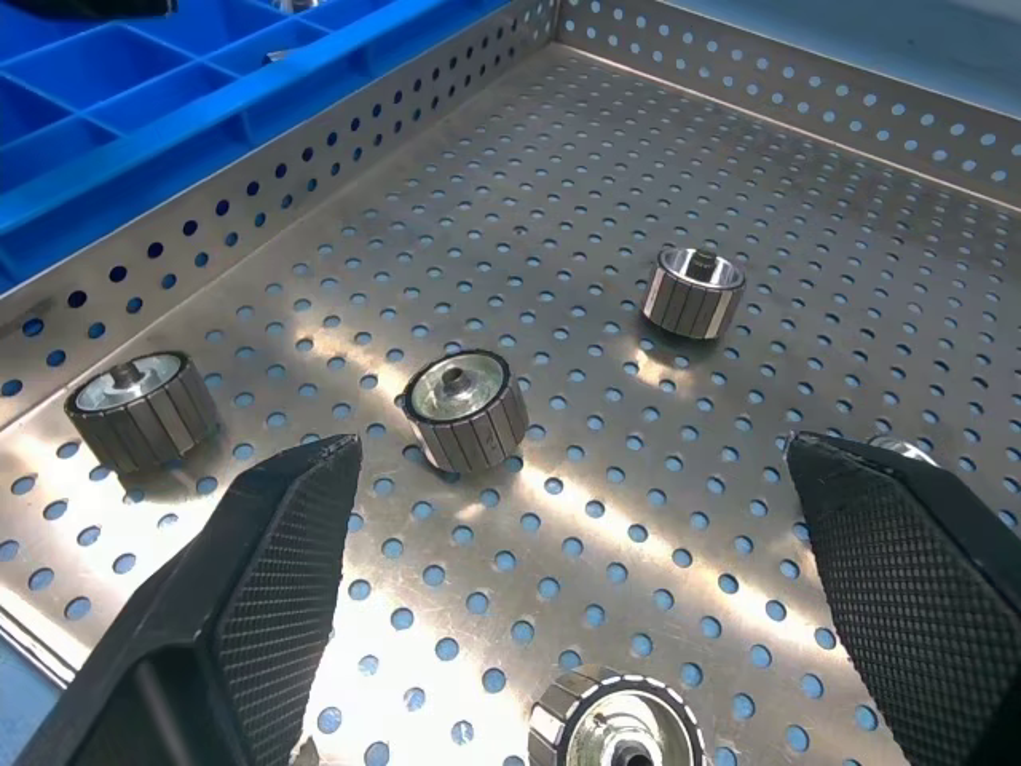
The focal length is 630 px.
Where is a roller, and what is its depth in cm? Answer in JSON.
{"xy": [465, 409], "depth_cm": 21.4}
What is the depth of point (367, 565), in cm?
20.0
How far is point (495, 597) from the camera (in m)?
0.198
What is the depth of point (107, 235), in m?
0.217
